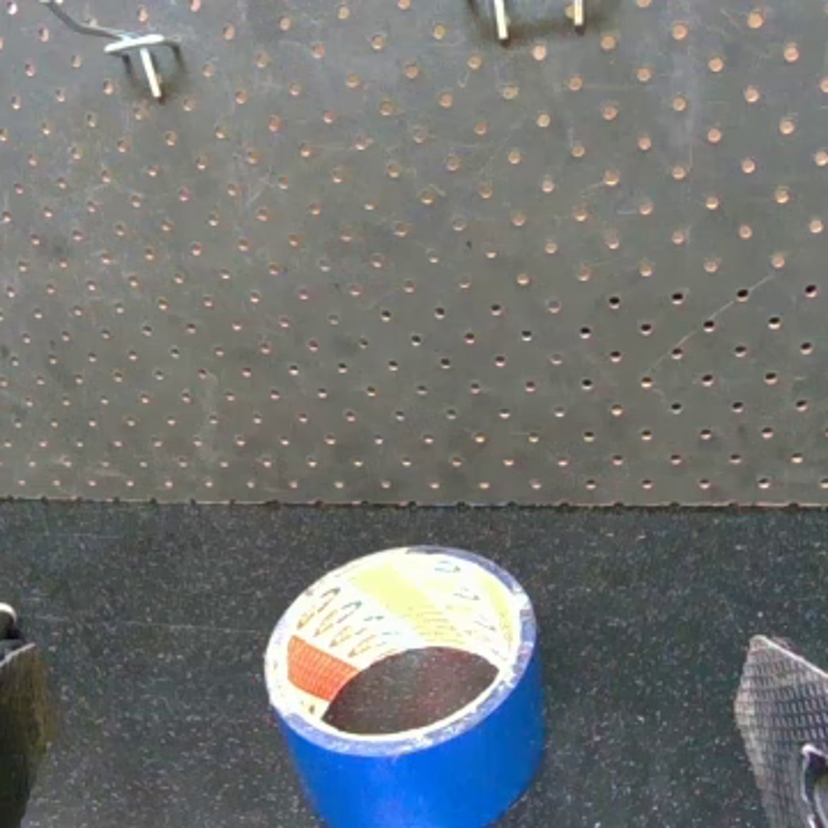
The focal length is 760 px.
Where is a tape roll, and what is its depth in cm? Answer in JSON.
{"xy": [415, 737], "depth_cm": 21.6}
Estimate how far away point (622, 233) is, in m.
0.313
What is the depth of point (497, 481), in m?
0.380
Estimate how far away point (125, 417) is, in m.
0.421
